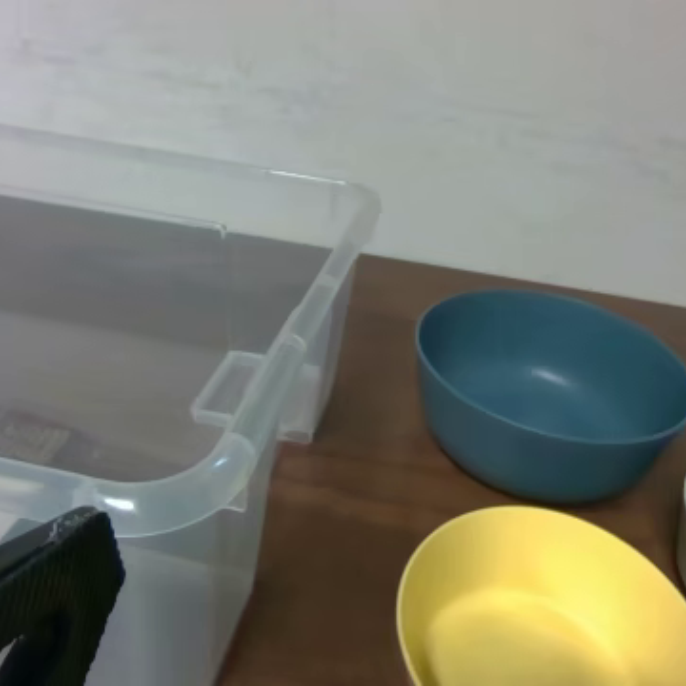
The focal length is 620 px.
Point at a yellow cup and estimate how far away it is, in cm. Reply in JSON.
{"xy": [538, 606], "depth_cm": 28.4}
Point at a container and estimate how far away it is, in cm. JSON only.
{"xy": [559, 393], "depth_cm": 44.1}
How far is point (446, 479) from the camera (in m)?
0.359
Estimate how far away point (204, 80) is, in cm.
54.0
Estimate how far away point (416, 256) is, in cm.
60.7
